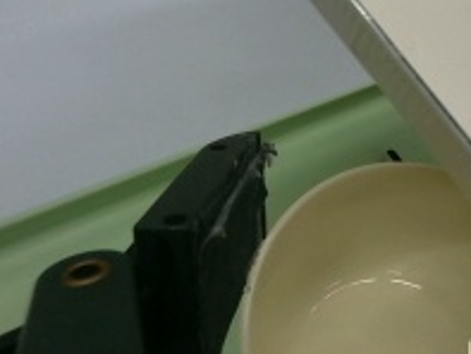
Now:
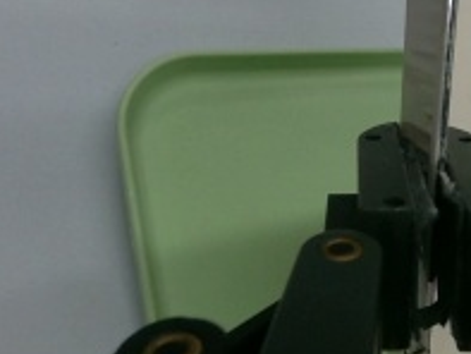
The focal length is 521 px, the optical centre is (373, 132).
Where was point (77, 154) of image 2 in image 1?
out of view
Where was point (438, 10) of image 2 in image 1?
moved
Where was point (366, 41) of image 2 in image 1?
out of view
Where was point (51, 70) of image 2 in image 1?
out of view
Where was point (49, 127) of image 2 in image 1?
out of view
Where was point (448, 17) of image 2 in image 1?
moved
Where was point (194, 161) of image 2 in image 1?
out of view
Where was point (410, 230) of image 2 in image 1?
on the gripper
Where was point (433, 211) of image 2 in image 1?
on the gripper
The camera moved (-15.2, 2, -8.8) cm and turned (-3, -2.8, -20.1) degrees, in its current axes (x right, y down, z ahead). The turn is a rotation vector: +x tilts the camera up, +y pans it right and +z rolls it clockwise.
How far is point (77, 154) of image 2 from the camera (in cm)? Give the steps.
In image 1: out of view, so can't triangulate
Estimated depth ~ 18.9 cm
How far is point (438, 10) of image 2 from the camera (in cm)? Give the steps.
In image 1: it moved, so can't triangulate
Estimated depth ~ 9.2 cm
